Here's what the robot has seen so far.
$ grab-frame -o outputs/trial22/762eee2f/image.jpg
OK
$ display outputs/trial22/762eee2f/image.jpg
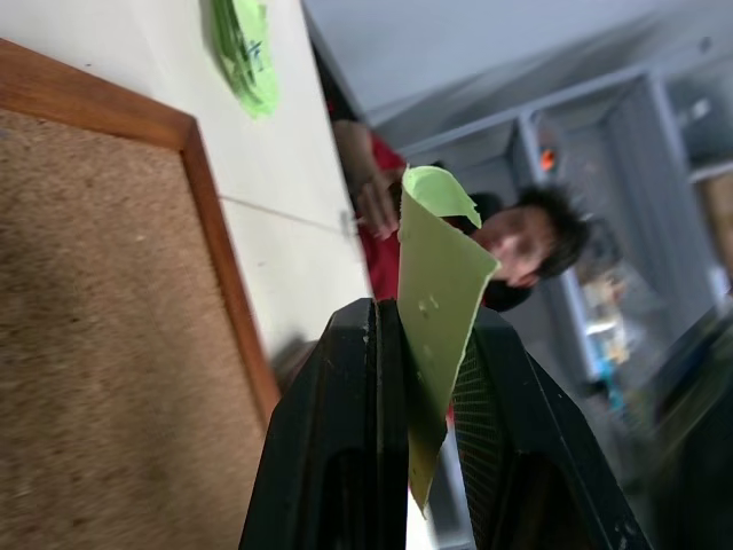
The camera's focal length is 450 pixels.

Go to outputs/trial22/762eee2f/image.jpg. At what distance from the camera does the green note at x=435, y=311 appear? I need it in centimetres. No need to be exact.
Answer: 7 cm.
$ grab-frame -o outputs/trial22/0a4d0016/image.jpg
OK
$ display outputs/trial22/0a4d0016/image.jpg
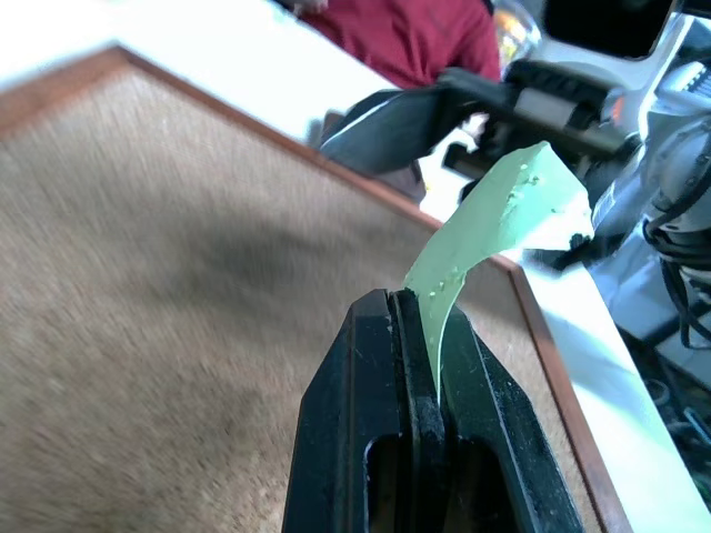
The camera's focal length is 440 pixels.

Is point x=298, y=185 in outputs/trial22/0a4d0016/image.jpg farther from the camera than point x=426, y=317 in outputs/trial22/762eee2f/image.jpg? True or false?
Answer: True.
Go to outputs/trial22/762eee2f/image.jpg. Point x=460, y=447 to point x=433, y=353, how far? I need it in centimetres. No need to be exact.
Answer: 2 cm.
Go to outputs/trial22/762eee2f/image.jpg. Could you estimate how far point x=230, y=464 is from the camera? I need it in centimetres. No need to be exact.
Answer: 17 cm.
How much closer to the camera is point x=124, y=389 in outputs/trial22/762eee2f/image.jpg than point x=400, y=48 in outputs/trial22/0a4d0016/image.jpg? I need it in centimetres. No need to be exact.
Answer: 75 cm.
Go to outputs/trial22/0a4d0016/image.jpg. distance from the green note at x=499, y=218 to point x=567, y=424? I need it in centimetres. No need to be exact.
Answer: 19 cm.
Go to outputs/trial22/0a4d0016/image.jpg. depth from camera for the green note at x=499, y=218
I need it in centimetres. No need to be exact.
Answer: 8 cm.
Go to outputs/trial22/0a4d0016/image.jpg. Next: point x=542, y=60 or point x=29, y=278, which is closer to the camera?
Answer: Point x=29, y=278.
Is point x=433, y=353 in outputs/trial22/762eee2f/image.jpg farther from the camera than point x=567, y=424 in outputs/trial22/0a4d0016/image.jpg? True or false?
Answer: False.
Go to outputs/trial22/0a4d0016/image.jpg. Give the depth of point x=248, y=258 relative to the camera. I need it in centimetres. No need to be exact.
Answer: 19 cm.
